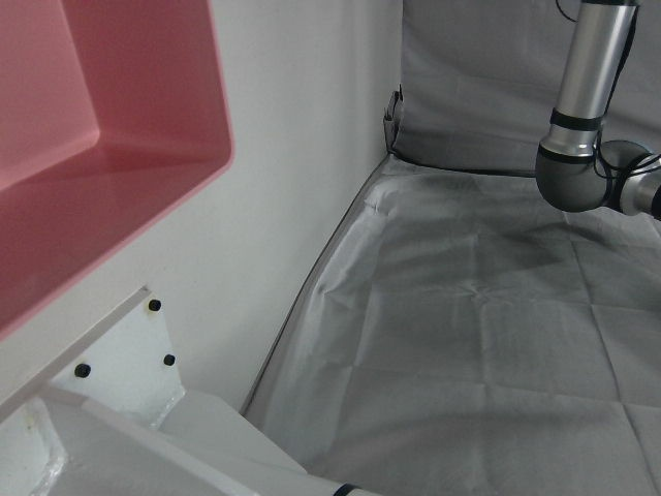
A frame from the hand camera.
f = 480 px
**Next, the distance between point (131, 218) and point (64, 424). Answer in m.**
Roughly 0.155 metres in a straight line.

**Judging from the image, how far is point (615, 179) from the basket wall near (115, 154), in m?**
~0.807 metres

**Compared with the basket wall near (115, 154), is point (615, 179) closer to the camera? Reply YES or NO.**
NO

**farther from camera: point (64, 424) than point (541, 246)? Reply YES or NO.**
NO

